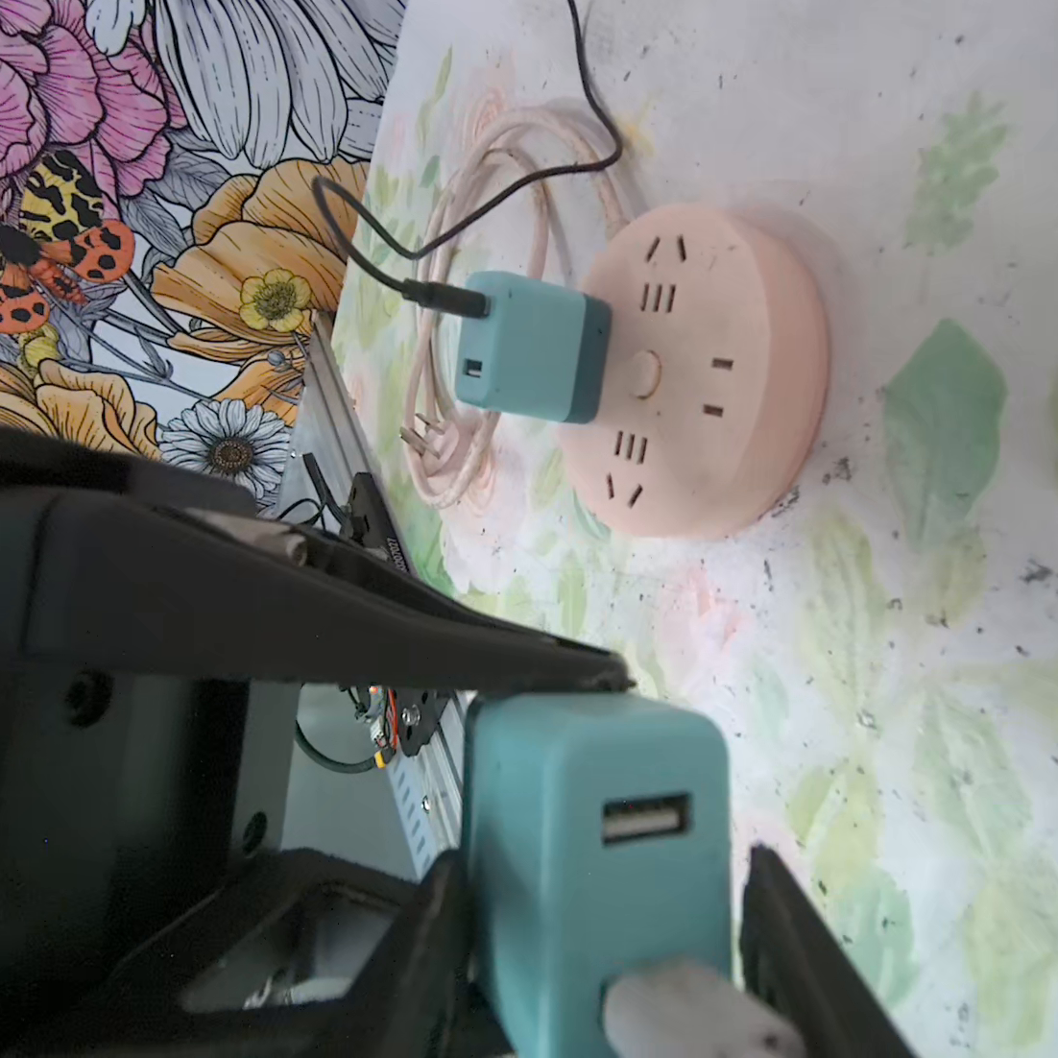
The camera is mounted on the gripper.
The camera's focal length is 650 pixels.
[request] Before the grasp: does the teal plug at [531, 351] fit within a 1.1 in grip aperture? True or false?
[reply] False.
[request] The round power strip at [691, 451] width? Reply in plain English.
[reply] Measured across, the round power strip at [691, 451] comes to 2.9 in.
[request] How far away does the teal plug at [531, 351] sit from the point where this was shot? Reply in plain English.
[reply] The teal plug at [531, 351] appears at a camera distance of 8.2 in.
